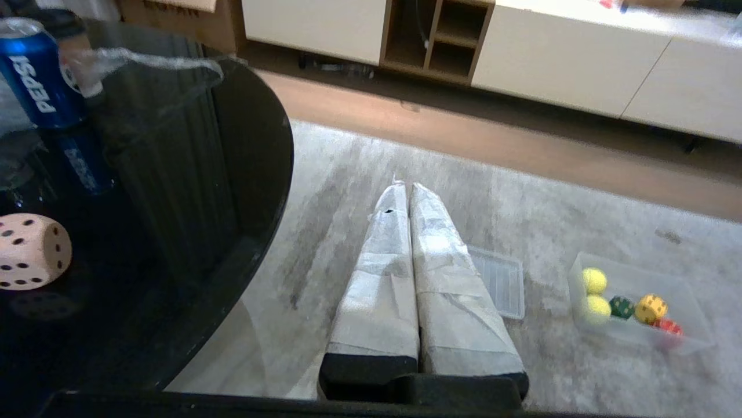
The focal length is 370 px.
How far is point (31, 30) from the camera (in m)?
0.428
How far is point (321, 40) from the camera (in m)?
1.501
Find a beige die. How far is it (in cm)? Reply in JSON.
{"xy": [32, 251], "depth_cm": 29.8}
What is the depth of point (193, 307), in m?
0.327
